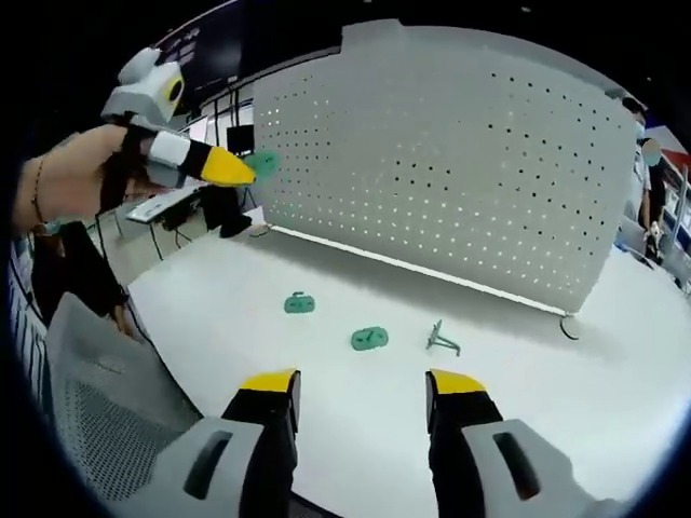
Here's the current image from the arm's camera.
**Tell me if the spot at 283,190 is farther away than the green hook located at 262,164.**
Yes.

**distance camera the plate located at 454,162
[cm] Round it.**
Roughly 27 cm from the viewpoint.

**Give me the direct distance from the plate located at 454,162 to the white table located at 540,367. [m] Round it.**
I'd say 0.30 m.

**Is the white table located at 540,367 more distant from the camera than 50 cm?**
No.

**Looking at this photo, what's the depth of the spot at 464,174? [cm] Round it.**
Approximately 27 cm.

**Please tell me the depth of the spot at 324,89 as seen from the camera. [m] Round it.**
The camera is 0.30 m from the spot at 324,89.

